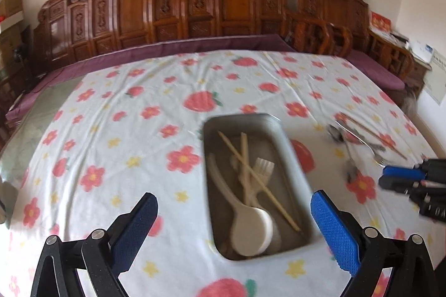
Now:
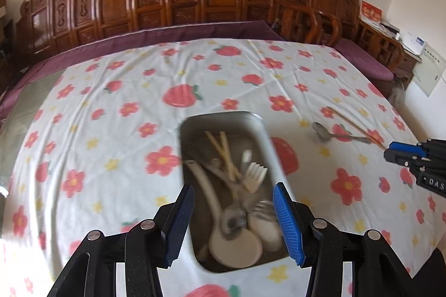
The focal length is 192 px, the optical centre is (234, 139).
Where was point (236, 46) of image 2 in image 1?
[253, 57]
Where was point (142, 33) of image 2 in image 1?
[159, 45]
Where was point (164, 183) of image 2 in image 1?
[185, 179]
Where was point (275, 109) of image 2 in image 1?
[291, 115]
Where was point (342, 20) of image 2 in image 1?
[353, 32]
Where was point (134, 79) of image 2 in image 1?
[155, 85]
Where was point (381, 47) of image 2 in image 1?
[392, 57]
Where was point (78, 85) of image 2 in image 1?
[99, 90]
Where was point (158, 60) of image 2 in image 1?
[178, 69]
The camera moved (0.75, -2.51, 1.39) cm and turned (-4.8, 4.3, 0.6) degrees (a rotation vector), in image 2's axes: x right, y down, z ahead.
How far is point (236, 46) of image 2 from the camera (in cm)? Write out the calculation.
Same point in image 1: (253, 57)
Lens distortion: too large to triangulate
Estimated depth ≈ 56.4 cm
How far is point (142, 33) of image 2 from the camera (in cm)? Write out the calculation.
Same point in image 1: (159, 45)
Lens distortion: too large to triangulate
Estimated depth ≈ 90.2 cm
